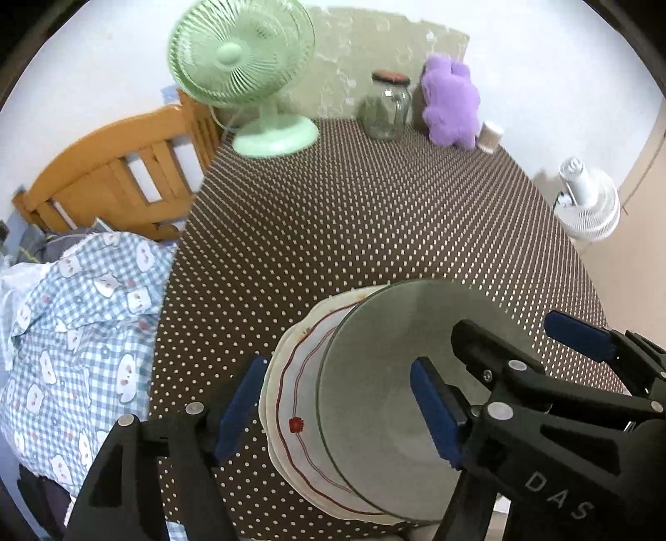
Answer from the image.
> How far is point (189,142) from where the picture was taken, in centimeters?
46 cm
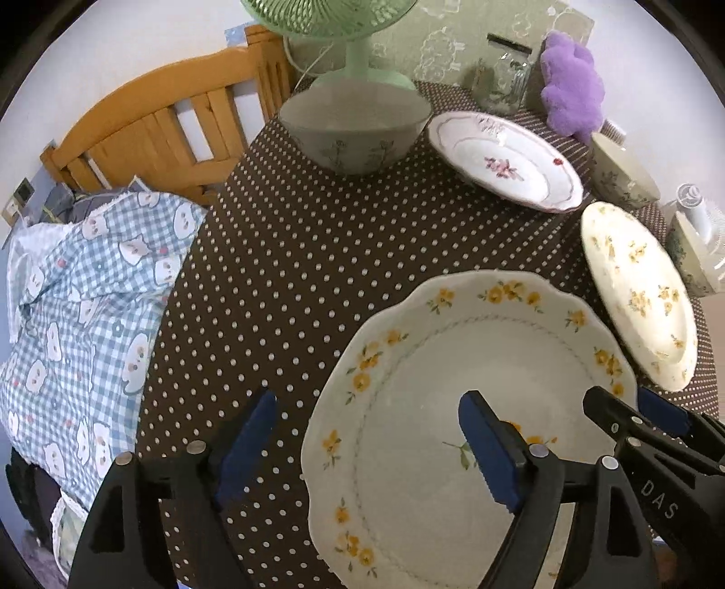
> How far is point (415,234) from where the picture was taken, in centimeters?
20 cm
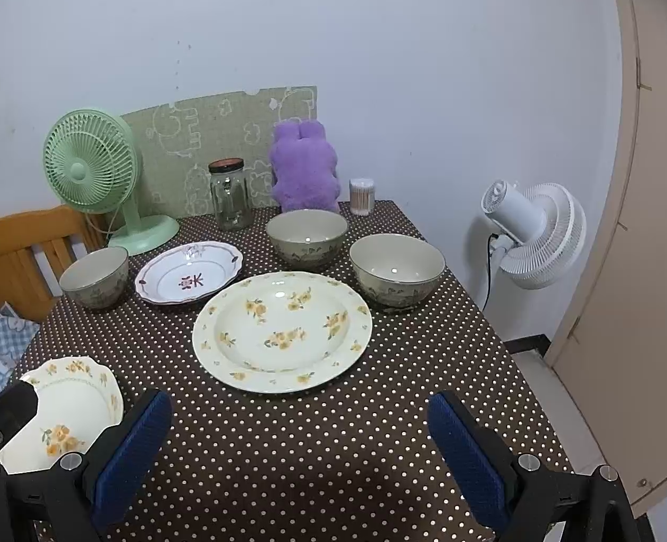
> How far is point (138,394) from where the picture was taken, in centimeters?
30 cm
